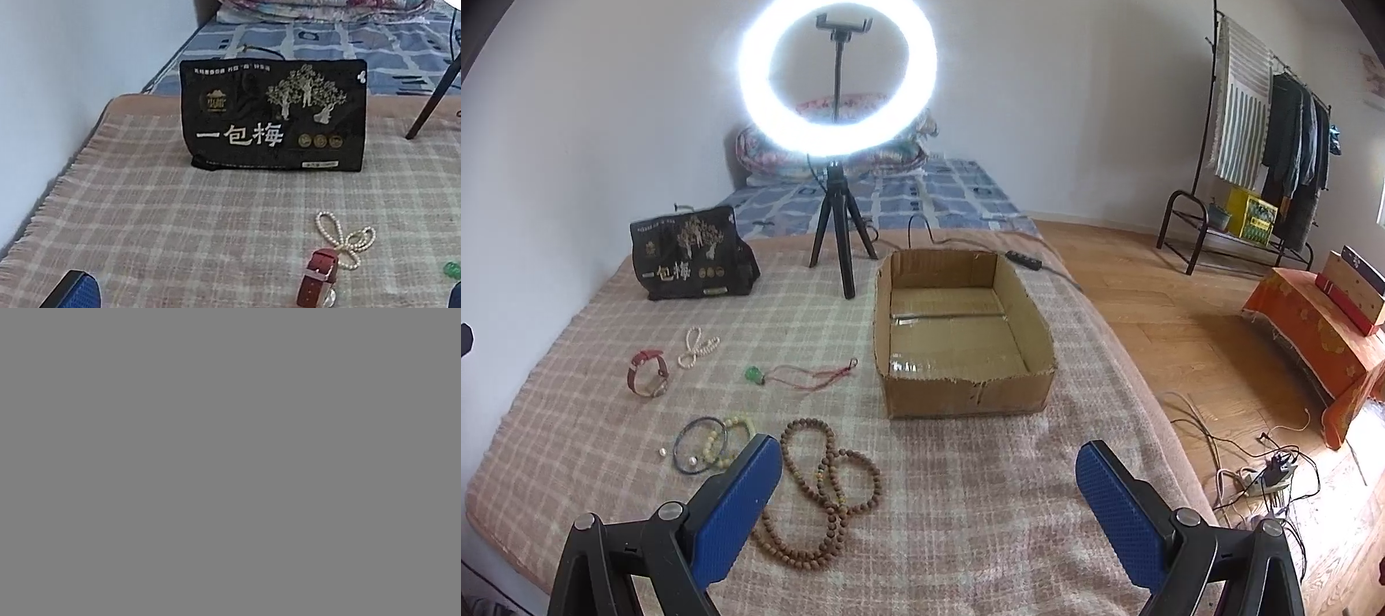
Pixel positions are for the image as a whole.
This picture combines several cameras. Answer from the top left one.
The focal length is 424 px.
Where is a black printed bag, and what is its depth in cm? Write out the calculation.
Location: (276, 116)
Endpoints: (180, 114), (365, 115)
Size in the image = sqrt((365 - 180)**2 + (115 - 114)**2) = 185 px
True size ~ 23.5 cm
Distance = focal length * true size / size in the image = 424 * 23.5 / 185 = 53.9 cm
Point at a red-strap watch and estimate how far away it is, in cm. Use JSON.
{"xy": [319, 280], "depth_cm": 33.8}
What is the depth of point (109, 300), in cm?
37.4
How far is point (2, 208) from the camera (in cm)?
43.7
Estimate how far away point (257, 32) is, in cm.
120.4
